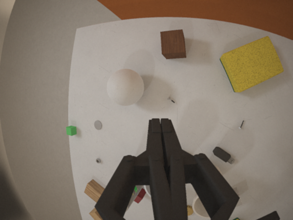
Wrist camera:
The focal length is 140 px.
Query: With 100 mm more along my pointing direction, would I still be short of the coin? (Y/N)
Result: Y
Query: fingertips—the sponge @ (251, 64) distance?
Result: The gap is 212 mm.
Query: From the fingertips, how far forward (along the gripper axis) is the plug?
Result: About 86 mm.
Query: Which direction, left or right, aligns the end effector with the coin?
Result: Easy: left.
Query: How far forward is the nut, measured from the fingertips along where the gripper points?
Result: Around 165 mm forward.
